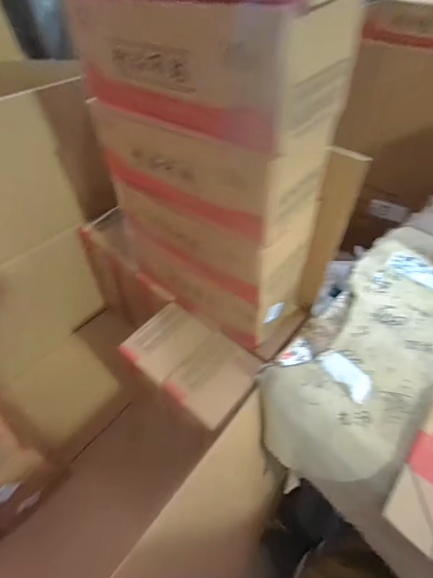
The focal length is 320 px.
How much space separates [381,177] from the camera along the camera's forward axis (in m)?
1.10

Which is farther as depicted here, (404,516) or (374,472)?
(374,472)

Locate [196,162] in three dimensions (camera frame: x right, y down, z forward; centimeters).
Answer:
(-2.3, -14.5, 36.8)

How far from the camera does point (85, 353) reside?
0.97 metres

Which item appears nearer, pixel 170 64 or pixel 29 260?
pixel 170 64

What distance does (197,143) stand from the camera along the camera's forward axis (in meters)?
0.35

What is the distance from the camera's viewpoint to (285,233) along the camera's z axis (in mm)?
412

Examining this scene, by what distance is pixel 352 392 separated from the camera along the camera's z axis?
17.22 inches

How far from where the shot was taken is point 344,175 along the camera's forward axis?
0.41 m

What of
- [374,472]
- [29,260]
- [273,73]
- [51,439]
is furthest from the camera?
[29,260]

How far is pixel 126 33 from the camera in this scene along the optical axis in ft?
1.06

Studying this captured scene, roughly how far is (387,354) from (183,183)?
0.38 metres

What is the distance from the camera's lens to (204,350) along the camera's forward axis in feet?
1.78

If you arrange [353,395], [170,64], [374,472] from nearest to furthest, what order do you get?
1. [170,64]
2. [374,472]
3. [353,395]

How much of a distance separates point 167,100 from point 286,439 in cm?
45.5

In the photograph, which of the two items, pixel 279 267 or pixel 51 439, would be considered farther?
pixel 51 439

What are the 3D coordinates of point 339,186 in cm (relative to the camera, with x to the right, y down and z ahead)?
(16.3, -13.5, 42.4)

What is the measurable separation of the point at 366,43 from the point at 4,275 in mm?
1175

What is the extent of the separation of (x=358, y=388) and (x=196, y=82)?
0.42 meters

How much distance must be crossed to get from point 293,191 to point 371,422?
1.017 ft

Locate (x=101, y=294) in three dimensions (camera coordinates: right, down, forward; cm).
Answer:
(-34.9, 1.6, 97.6)

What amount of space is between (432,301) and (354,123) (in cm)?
78.2

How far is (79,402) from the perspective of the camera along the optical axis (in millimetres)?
958
